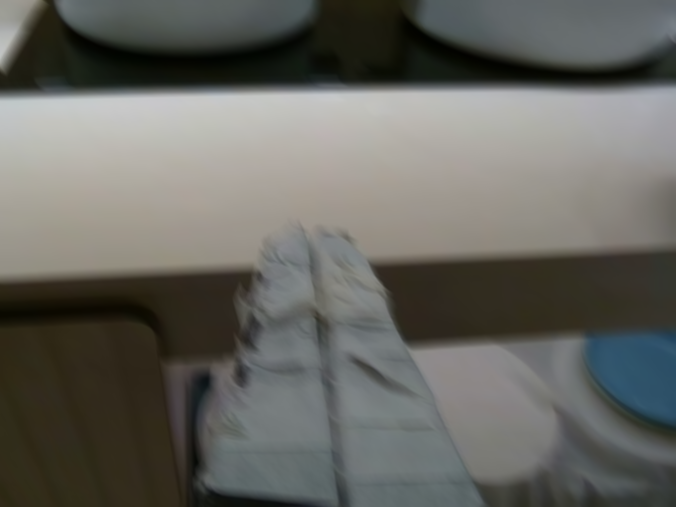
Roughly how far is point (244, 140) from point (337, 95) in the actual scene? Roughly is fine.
About 13 centimetres.

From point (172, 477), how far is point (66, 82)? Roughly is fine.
About 40 centimetres.

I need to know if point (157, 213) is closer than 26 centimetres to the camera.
No.

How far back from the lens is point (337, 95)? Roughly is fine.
About 59 centimetres.

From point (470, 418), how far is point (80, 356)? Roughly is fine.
About 59 centimetres.

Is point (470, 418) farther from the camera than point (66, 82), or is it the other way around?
Point (470, 418).

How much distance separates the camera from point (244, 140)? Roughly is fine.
About 50 centimetres.

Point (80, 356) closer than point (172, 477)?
Yes.

